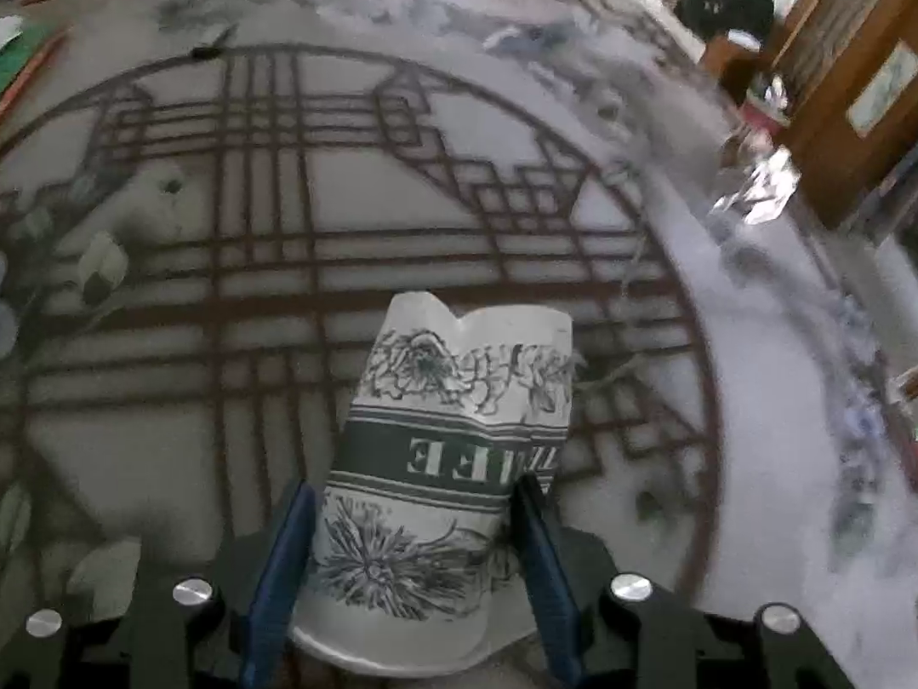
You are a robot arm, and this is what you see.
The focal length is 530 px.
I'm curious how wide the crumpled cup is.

Around 3.8 centimeters.

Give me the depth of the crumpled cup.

Around 10.0 centimeters.

